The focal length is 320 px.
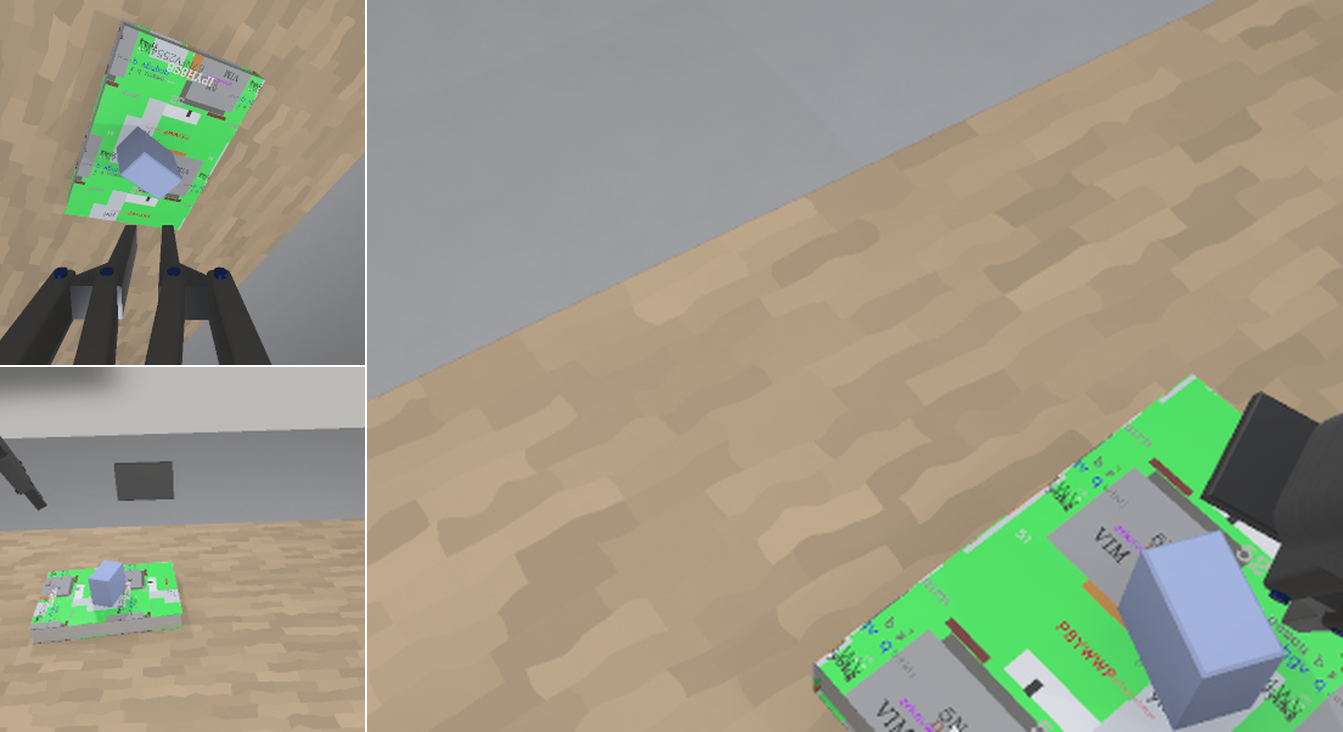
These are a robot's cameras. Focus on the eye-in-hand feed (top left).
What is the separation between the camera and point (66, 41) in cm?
27.0

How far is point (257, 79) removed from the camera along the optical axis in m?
0.311

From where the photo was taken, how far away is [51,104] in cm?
30.3

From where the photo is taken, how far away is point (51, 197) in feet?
1.232

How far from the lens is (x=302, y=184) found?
0.467 metres

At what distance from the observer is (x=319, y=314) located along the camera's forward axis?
2408 millimetres

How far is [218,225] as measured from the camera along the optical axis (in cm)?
48.1

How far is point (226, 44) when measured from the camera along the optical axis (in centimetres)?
30.8

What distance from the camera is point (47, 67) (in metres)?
0.280
